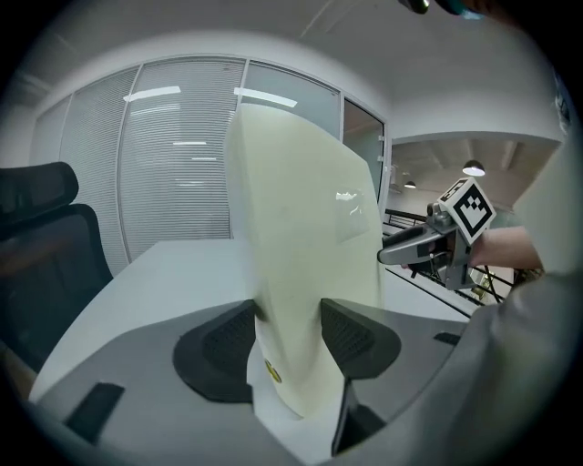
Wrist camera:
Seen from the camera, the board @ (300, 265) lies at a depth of ninety-three millimetres.
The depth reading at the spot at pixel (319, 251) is one hundred two millimetres.
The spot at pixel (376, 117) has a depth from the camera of one thousand four hundred seventy-three millimetres.
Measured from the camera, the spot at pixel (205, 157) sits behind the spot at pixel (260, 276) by eight hundred sixty millimetres.
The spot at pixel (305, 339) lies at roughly eighty-nine millimetres from the camera.
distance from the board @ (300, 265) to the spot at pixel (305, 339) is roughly sixty millimetres
